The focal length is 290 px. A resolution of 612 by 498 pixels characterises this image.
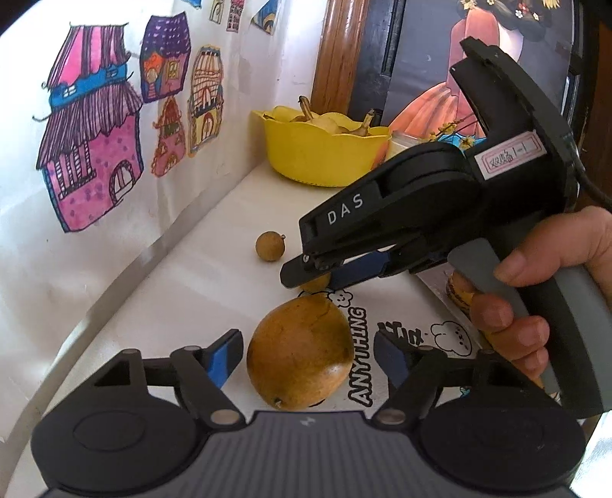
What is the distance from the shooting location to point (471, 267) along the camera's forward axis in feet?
0.39

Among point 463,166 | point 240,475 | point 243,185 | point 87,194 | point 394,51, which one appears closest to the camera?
point 240,475

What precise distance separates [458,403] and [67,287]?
170 millimetres

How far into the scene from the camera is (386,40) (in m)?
0.54

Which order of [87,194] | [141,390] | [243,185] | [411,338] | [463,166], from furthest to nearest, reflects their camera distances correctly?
[243,185] > [411,338] > [87,194] > [463,166] > [141,390]

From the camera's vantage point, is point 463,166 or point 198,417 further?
point 463,166

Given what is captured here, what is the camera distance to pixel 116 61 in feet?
0.32

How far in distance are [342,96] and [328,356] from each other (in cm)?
50.0

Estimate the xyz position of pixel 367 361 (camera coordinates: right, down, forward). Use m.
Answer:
(0.040, 0.064, 0.181)

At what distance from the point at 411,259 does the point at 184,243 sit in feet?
0.64

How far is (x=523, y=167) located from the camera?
3.06 inches

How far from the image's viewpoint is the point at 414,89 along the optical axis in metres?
0.61

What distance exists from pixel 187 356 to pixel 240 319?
0.328 feet

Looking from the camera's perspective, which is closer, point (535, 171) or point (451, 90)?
point (535, 171)

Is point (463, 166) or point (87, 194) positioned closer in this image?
point (463, 166)

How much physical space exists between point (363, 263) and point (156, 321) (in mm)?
146

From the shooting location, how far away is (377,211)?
10.5 cm

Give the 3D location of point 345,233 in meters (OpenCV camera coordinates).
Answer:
(0.016, -0.014, 0.120)

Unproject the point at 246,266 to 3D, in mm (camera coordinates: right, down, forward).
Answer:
(-52, 0, 238)

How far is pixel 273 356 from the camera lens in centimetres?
12.4

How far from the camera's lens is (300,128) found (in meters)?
0.33

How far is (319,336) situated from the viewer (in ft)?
0.42

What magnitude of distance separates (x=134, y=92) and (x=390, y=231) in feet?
0.54
